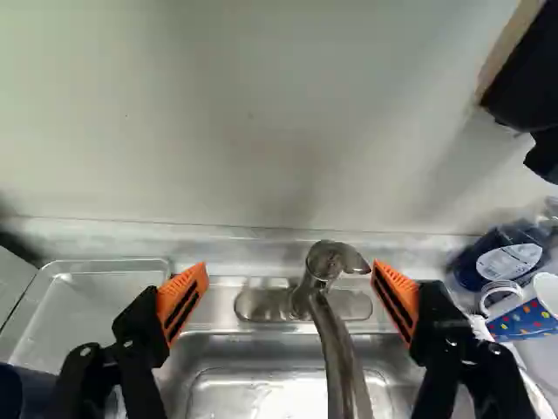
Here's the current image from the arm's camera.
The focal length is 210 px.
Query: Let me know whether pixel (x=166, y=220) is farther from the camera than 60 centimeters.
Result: no
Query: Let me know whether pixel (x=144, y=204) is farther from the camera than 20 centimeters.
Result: yes
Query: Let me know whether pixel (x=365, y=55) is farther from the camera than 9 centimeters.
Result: yes
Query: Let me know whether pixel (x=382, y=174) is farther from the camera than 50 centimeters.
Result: no
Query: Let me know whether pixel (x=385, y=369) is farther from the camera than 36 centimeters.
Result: yes
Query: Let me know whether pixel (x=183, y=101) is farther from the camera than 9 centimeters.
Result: yes
